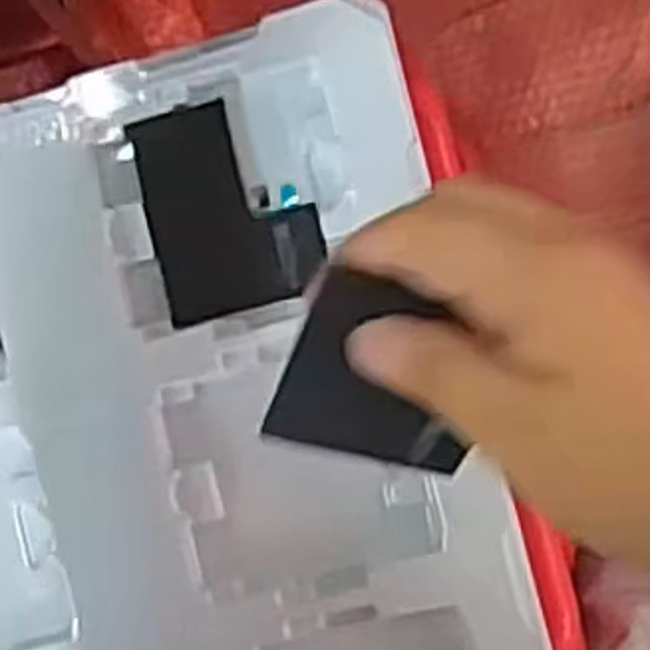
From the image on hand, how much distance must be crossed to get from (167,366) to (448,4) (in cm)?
58.9

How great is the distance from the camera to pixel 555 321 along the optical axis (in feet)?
0.881

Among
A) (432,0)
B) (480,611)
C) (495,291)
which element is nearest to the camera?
(495,291)

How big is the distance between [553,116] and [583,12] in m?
0.079

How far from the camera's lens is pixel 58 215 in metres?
0.437

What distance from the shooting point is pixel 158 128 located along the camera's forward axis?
0.439m

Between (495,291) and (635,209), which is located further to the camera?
(635,209)

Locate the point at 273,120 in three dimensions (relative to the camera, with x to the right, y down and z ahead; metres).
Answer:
(-0.019, -0.074, 0.438)

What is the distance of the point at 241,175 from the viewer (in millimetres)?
440

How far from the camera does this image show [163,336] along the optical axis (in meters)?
0.434

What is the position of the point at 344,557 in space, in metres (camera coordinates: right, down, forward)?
(0.007, 0.084, 0.422)

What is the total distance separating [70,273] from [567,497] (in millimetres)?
232

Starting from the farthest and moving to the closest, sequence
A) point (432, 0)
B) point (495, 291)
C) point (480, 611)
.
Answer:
1. point (432, 0)
2. point (480, 611)
3. point (495, 291)

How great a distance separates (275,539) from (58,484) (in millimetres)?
82

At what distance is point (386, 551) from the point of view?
16.49 inches

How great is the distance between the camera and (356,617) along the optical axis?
420 mm

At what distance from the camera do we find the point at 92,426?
428mm

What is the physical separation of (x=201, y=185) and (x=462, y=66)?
0.546 m

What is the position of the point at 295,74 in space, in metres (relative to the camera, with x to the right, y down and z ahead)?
(-0.011, -0.090, 0.436)

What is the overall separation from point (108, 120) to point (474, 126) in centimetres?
55.2

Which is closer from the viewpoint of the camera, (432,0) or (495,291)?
(495,291)

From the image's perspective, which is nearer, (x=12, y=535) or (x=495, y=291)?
(x=495, y=291)

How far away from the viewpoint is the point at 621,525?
26.2 centimetres
